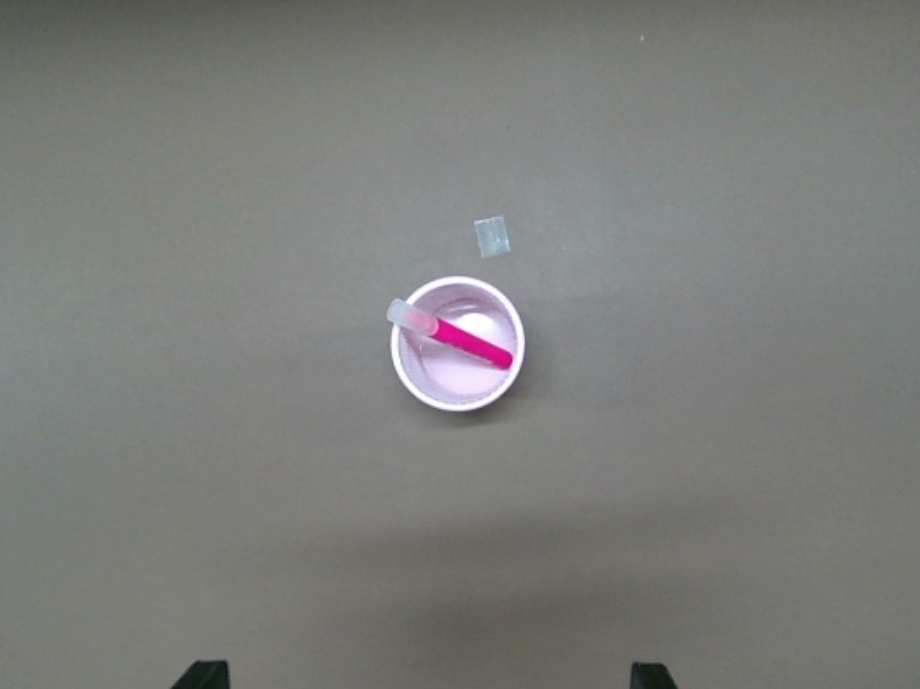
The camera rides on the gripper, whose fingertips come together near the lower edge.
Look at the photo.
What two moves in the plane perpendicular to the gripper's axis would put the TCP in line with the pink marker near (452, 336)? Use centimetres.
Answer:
The sideways and vertical offset from the gripper's axis to the pink marker near (452, 336) is 0.7 cm to the left and 9.4 cm up.
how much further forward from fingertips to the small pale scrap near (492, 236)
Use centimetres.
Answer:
38.5 cm in the pointing direction.
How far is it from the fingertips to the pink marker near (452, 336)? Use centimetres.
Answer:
The fingertips are 32.9 cm from the pink marker near (452, 336).
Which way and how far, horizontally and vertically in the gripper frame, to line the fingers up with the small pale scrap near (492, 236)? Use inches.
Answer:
To line the gripper up with the small pale scrap near (492, 236) in its own frame, it should move 0.9 in to the right and 6.9 in up.
